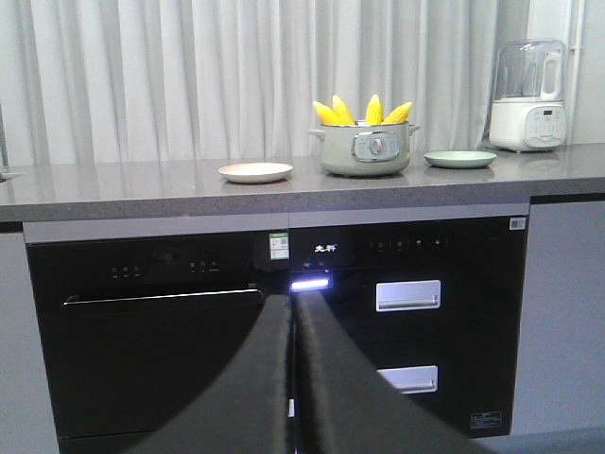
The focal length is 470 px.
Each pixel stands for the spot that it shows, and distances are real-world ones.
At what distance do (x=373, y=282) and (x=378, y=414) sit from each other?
1.082 metres

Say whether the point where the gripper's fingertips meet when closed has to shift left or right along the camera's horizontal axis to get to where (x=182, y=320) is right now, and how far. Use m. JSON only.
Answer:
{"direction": "left", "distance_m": 0.257}

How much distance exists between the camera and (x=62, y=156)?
165.5 centimetres

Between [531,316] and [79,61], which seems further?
[79,61]

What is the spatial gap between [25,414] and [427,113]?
1.535 metres

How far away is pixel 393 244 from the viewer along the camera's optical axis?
114.6 centimetres

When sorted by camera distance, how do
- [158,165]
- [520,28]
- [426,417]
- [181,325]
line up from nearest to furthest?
[426,417] → [181,325] → [158,165] → [520,28]

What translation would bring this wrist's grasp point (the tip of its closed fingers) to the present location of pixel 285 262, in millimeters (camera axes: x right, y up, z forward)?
(-20, -102, 973)

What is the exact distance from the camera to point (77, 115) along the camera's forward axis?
1652 mm

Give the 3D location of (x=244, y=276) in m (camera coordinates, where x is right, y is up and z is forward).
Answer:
(-0.116, -0.164, 1.087)

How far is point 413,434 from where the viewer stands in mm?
62

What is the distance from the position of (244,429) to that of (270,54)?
65.34 inches

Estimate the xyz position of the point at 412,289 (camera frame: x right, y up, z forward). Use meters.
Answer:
(0.286, -0.202, 1.135)

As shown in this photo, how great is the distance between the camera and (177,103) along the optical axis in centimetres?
163.3

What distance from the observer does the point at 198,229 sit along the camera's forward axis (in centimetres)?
108.6

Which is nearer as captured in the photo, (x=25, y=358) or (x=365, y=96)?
(x=25, y=358)

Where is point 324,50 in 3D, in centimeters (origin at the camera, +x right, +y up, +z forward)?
(10.9, 55.7, 168.0)

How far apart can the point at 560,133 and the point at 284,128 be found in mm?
924

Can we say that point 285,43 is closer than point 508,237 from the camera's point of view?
No

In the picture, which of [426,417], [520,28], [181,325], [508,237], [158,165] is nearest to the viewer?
[426,417]

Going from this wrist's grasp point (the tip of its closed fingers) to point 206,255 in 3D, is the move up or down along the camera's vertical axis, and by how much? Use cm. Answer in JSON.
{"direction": "down", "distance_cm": 8.7}

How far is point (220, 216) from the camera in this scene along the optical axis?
1.085 m

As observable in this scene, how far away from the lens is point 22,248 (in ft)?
3.406

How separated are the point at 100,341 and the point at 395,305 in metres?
0.704

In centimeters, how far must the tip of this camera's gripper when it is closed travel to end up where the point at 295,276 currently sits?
99.1

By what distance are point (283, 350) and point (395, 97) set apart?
1671mm

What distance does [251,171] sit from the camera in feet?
4.311
